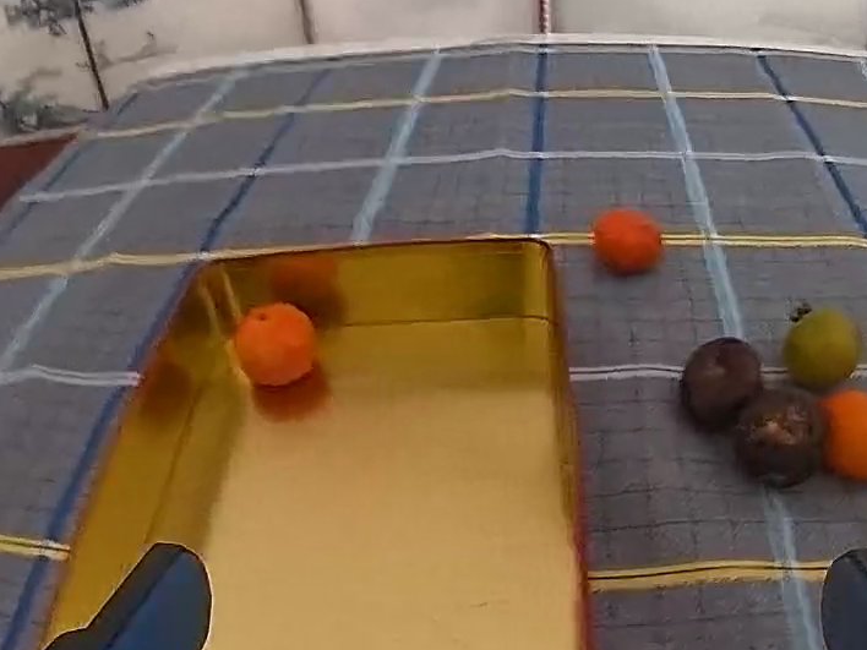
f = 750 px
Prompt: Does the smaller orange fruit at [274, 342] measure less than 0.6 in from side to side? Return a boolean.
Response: false

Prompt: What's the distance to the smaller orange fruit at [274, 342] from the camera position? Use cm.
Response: 33.5 cm

